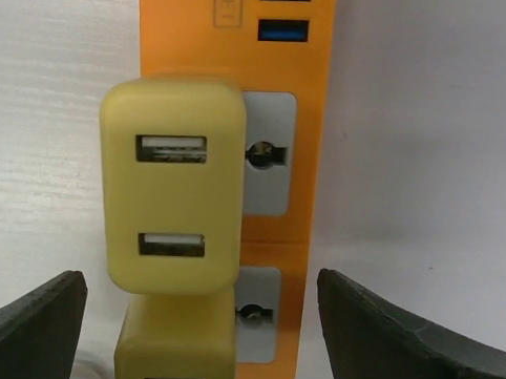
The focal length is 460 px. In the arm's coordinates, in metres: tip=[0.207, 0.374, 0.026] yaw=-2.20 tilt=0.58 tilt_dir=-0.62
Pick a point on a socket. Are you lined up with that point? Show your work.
Socket: at (256, 289)
Spot straight below the gripper: (198, 278)
Gap right in the picture ≈ 0.018 m
Gap up in the picture ≈ 0.003 m
Picture right, in the arm's axes = (cos(yaw), sin(yaw)) = (cos(-2.20), sin(-2.20)) = (-0.589, -0.808)
Picture up, in the arm's axes = (-sin(yaw), cos(yaw)) = (0.808, -0.589)
Move = gap right × picture right + gap up × picture up = 0.018 × (-0.589, -0.808) + 0.003 × (0.808, -0.589) = (-0.008, -0.016) m
New position = tip + move = (0.207, 0.374) + (-0.008, -0.016) = (0.199, 0.358) m
Length of the move = √((-0.008)² + (-0.016)²) = 0.018 m
Lined up (within 0.02 m)? 0.018 < 0.02, so yes
